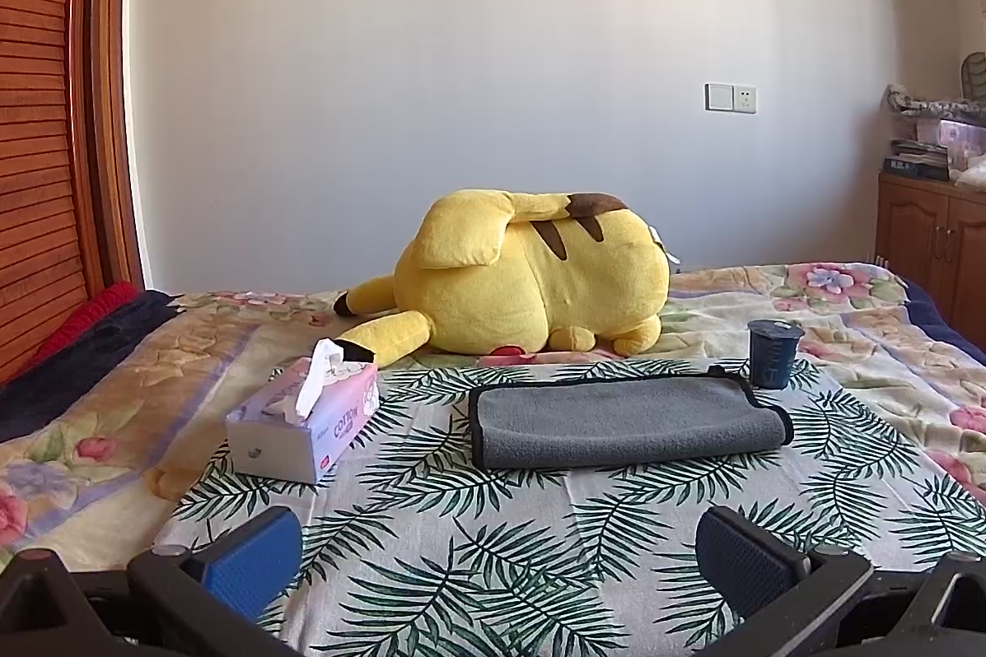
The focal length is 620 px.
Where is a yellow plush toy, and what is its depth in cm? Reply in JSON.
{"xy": [524, 287], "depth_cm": 79.0}
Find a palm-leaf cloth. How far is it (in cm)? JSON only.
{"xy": [499, 542], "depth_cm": 40.9}
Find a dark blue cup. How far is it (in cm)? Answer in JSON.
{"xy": [775, 353], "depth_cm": 62.8}
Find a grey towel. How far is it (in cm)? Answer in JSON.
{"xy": [627, 419], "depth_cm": 56.1}
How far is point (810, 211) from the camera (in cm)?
175.8
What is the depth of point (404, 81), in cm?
160.7
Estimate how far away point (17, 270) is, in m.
0.623
